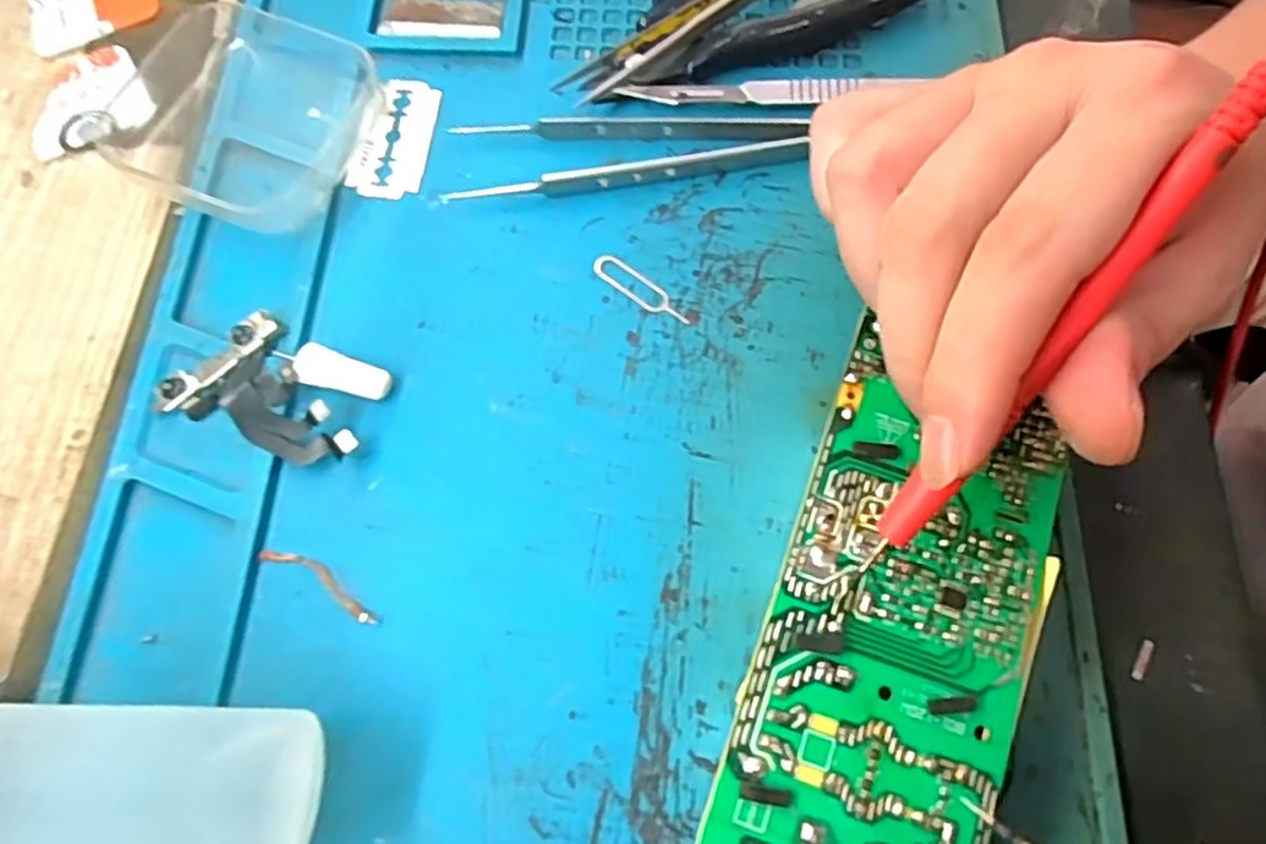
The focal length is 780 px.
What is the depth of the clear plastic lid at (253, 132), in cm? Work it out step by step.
Edges: (119, 91), (342, 180)
True size: about 7.3 cm
Size in the image = sqrt((342 - 119)^2 + (180 - 91)^2) = 240 px
Distance from the camera = focal length * true size / size in the image = 780 * 7.3 / 240 = 23.7 cm
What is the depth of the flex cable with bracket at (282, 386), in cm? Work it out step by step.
Edges: (165, 378), (359, 450)
True size: about 5.5 cm
Size in the image = sqrt((359 - 165)^2 + (450 - 378)^2) = 207 px
Distance from the camera = focal length * true size / size in the image = 780 * 5.5 / 207 = 20.7 cm
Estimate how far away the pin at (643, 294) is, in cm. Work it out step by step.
Edges: (595, 259), (689, 325)
True size: about 3.3 cm
Size in the image = sqrt((689 - 595)^2 + (325 - 259)^2) = 115 px
Distance from the camera = focal length * true size / size in the image = 780 * 3.3 / 115 = 22.4 cm
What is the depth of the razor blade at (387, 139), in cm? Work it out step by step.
Edges: (410, 79), (378, 200)
True size: about 3.8 cm
Size in the image = sqrt((410 - 378)^2 + (200 - 79)^2) = 125 px
Distance from the camera = focal length * true size / size in the image = 780 * 3.8 / 125 = 23.7 cm
